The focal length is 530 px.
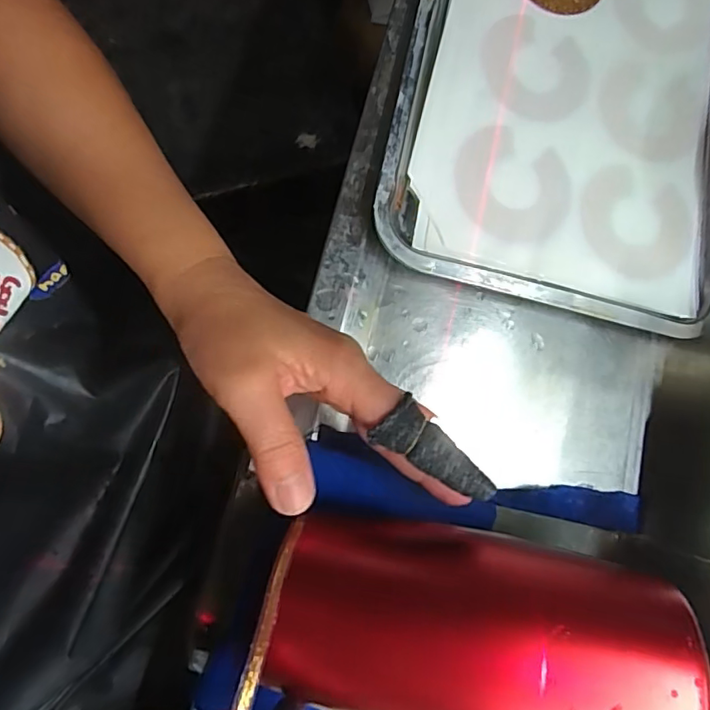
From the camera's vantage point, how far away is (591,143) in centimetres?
37.0

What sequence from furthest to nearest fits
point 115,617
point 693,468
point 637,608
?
point 693,468, point 115,617, point 637,608

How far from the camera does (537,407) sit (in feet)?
1.149

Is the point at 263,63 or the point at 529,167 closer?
the point at 529,167

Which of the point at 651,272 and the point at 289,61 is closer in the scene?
the point at 651,272

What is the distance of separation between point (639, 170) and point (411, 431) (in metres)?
0.294

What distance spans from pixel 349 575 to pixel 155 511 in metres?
0.170

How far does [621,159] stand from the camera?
37.4 cm

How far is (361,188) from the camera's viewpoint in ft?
1.119

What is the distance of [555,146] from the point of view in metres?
0.366

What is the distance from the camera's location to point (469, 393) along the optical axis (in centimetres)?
34.3

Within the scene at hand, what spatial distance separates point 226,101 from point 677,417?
654 mm

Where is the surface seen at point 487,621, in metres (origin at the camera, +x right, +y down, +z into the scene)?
(0.056, 0.108, 0.227)

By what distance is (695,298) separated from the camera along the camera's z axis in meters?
0.363

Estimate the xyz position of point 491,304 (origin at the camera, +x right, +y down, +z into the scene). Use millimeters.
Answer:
(92, -35, 346)

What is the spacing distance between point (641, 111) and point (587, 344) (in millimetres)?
194

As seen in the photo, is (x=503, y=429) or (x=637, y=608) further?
(x=503, y=429)

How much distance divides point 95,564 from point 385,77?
1.136ft

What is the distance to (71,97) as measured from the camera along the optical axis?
261 millimetres

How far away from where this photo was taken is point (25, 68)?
0.255m

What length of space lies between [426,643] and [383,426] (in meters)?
0.088

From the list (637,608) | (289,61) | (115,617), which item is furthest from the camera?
(289,61)

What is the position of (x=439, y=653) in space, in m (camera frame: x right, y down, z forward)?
(0.035, 0.119, 0.225)
